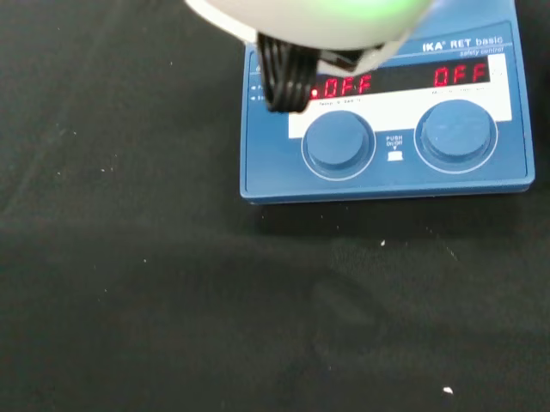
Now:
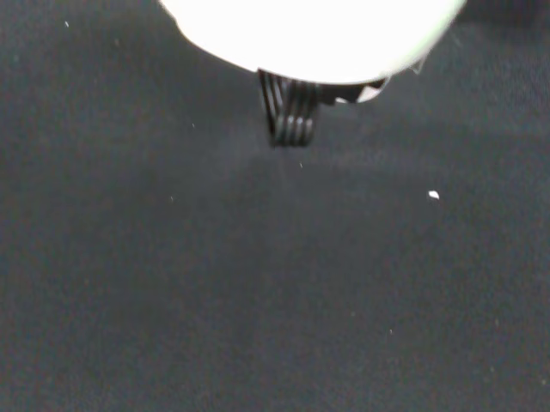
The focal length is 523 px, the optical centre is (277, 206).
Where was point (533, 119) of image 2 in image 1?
[525, 317]
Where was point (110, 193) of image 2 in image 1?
[175, 402]
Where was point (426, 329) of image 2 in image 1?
out of view
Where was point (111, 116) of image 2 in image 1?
[177, 335]
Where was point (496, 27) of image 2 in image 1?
[482, 240]
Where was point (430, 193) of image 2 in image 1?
[444, 389]
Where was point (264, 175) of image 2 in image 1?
[300, 379]
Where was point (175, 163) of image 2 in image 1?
[227, 372]
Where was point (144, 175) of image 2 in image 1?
[203, 384]
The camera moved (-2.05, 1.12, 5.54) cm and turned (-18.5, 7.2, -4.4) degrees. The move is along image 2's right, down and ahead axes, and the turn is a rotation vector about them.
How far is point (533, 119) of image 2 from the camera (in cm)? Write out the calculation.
Match in image 1: (525, 317)
Lens distortion: small
Corrected for the turn = (525, 317) rotated by (18.5, -7.2, 4.4) degrees = (442, 160)
Disparity in x = 442 - 533 = -91 px
Pixels from centre = 442 - 277 = 165 px
Depth = (focal length × move right - pixels from centre × move ahead) / disparity = (523 × (-2.05) - 165 × 5.54) / (-91) = (-1072.15 - 914.1) / (-91) = -1986.25 / (-91) = 21.8 cm
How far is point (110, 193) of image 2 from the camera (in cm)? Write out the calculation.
Match in image 1: (175, 402)
Lens distortion: small
Corrected for the turn = (175, 402) rotated by (18.5, -7.2, 4.4) degrees = (105, 217)
Disparity in y = 217 - 193 = 24 px
Pixels from centre = 217 - 206 = 11 px
Depth = (focal length × move down - pixels from centre × move ahead) / disparity = (523 × 1.12 - 11 × 5.54) / 24 = (585.76 - 60.94) / 24 = 524.82 / 24 = 21.9 cm
